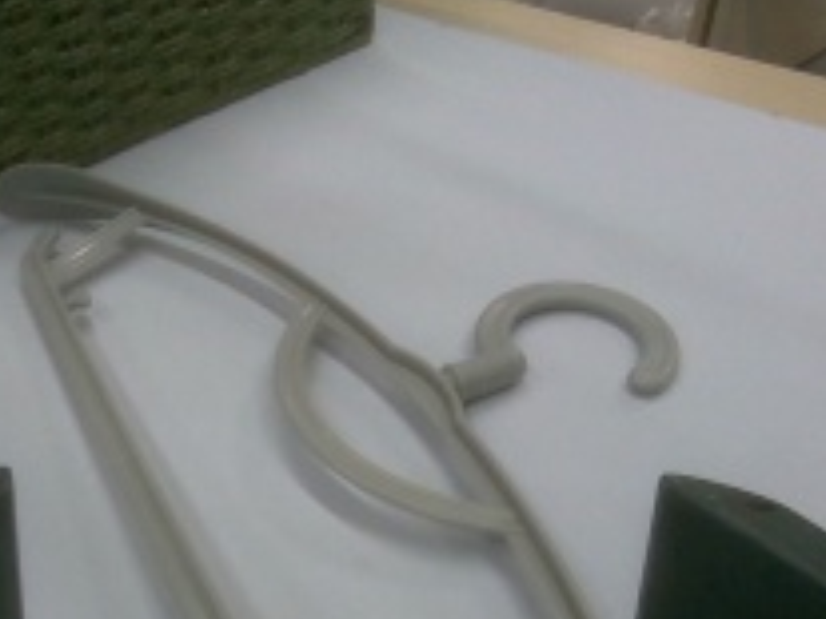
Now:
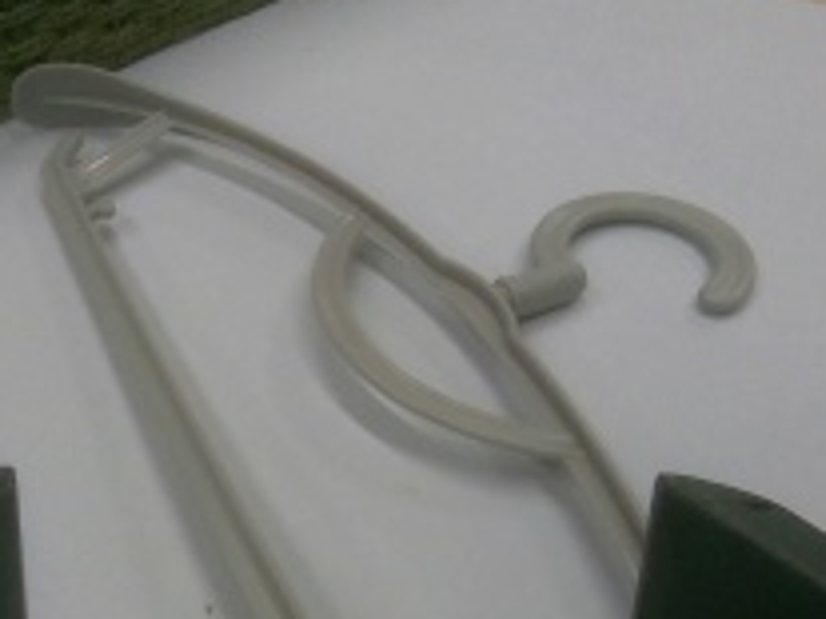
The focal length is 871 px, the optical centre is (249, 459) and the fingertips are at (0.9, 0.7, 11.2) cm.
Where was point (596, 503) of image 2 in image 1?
[536, 576]
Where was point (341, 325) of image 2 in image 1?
[301, 409]
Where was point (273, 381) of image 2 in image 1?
[239, 463]
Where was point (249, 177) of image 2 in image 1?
[216, 268]
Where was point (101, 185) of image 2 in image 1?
[78, 276]
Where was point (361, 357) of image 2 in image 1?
[320, 440]
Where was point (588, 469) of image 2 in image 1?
[528, 544]
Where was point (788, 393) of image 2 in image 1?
[710, 469]
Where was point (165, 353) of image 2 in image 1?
[138, 437]
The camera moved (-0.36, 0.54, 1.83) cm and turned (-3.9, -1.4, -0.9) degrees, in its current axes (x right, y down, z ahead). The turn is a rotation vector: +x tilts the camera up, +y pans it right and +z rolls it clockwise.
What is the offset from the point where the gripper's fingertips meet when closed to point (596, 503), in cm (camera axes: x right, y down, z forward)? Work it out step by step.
Same point in image 1: (536, 576)
Lens distortion: small
Corrected for the turn = (536, 576) rotated by (3.9, 1.4, 0.9) degrees = (556, 521)
Shift in x = 556 - 596 = -40 px
Pixels from centre = 556 - 249 = 307 px
Depth = (focal length · move right - pixels from centre · move ahead) / shift = (871 · (-0.36) - 307 · 1.83) / (-40) = (-313.56 - 561.81) / (-40) = -875.37 / (-40) = 21.9 cm
Right of the camera = (x - centre x) · depth / focal length = (596 - 249) · 21.9 / 871 = 8.7 cm
Down from the camera = (y - centre y) · depth / focal length = (503 - 459) · 21.9 / 871 = 1.1 cm
From the fingertips = (right, down, depth) - fingertips = (8.7, 1.1, 21.9) - (0.9, 0.7, 11.2) = (7.8, 0.4, 10.7) cm
Between the fingers? no
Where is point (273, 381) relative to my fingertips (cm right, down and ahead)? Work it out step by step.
Same point in image 1: (239, 463)
Lens distortion: small
Corrected for the turn = (239, 463) rotated by (3.9, 1.4, 0.9) degrees = (261, 404)
Shift in y = 404 - 381 = 23 px
Pixels from centre = 404 - 459 = -55 px
Depth = (focal length · move down - pixels from centre · move ahead) / shift = (871 · 0.54 - (-55) · 1.83) / 23 = (470.34 - (-100.65)) / 23 = 570.99 / 23 = 24.8 cm
Right of the camera = (x - centre x) · depth / focal length = (273 - 249) · 24.8 / 871 = 0.7 cm
Down from the camera = (y - centre y) · depth / focal length = (381 - 459) · 24.8 / 871 = -2.2 cm
From the fingertips = (right, down, depth) - fingertips = (0.7, -2.2, 24.8) - (0.9, 0.7, 11.2) = (-0.2, -2.9, 13.6) cm
Between the fingers? no
